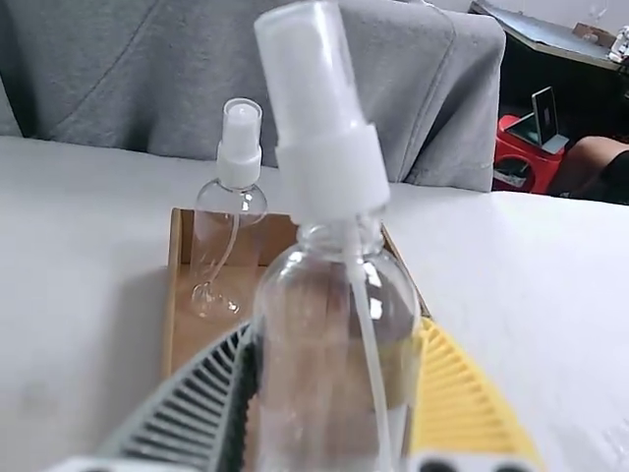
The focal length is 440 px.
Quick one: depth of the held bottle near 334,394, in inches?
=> 4.2 inches.
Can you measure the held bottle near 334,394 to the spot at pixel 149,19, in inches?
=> Just about 17.1 inches.
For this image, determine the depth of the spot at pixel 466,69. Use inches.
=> 20.3 inches or so.
